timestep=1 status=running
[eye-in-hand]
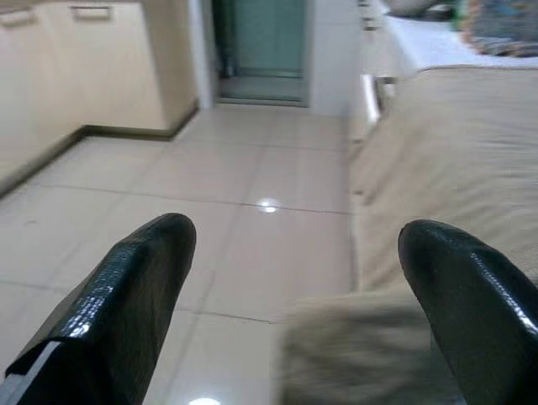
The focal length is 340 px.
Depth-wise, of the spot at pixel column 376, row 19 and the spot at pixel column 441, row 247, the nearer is the spot at pixel column 441, row 247.
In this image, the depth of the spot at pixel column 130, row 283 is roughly 6.5cm.
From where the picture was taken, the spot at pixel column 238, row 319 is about 89.0cm away.
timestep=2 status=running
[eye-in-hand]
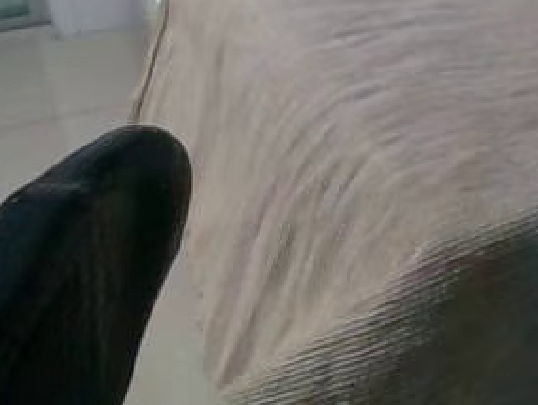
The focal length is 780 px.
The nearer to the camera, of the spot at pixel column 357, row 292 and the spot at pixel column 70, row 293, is the spot at pixel column 70, row 293.
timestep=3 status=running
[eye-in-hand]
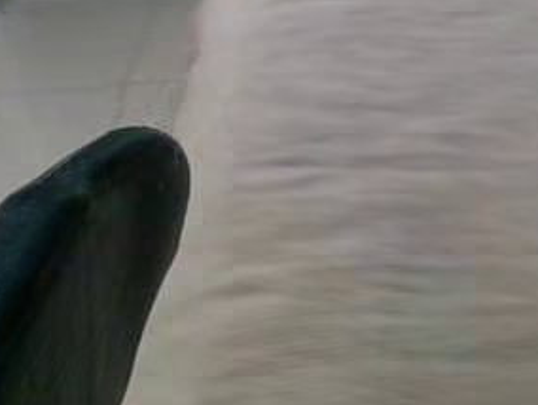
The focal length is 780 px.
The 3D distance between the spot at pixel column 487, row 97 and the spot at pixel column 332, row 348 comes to 10.4cm.
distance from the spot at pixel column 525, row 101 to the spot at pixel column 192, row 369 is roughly 12.5cm
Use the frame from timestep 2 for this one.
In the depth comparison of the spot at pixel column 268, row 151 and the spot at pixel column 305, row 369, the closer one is the spot at pixel column 305, row 369.
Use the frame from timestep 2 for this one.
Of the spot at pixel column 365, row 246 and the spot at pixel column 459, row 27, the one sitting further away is the spot at pixel column 459, row 27.
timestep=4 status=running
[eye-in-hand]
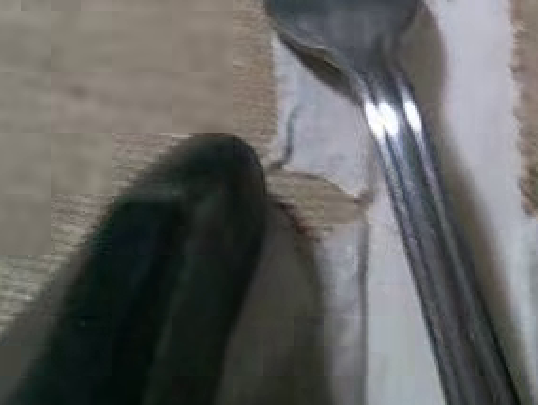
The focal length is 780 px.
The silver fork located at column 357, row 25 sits 11.0cm from the camera.
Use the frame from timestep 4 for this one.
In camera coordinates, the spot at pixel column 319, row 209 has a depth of 10.8cm.
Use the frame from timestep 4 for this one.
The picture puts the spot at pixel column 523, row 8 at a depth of 11.2cm.
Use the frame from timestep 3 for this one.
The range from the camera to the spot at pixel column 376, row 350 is 15.2cm.
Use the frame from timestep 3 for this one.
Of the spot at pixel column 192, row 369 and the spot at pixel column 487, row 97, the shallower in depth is the spot at pixel column 192, row 369.
